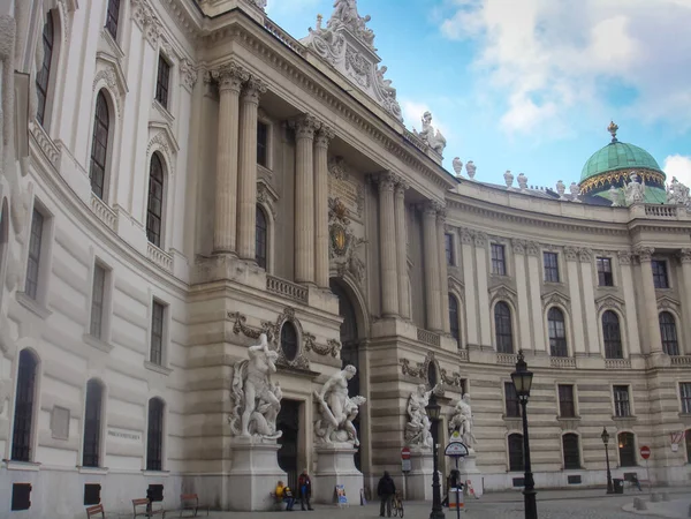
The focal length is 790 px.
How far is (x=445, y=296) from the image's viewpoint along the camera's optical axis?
142 ft

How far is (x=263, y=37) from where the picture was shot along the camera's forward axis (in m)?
30.9

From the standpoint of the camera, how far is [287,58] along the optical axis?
3219 centimetres

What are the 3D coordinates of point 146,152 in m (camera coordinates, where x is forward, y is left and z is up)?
(25.66, 6.46, 3.47)

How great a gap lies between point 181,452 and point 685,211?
142 feet

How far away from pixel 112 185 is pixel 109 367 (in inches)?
207

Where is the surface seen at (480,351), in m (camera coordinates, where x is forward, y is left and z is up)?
(48.53, -8.33, -5.64)

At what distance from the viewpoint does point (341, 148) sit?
37.3 meters

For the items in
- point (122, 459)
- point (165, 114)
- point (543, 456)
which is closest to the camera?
point (122, 459)

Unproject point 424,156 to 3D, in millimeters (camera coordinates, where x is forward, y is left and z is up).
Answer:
(42500, -4253, 5556)

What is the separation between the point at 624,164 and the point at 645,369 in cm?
2059

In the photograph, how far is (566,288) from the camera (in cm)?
5291

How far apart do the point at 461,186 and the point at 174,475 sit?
31024 millimetres

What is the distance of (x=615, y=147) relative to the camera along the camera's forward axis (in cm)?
6812

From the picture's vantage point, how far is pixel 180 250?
90.9ft

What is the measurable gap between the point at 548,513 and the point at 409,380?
39.0 feet

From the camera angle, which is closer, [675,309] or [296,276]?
[296,276]

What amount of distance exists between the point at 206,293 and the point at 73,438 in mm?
9325

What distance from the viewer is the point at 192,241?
28.4 meters

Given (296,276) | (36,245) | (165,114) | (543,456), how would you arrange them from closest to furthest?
(36,245) → (165,114) → (296,276) → (543,456)

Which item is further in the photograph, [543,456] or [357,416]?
[543,456]

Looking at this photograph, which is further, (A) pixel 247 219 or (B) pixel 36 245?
(A) pixel 247 219

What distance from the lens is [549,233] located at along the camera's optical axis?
176ft
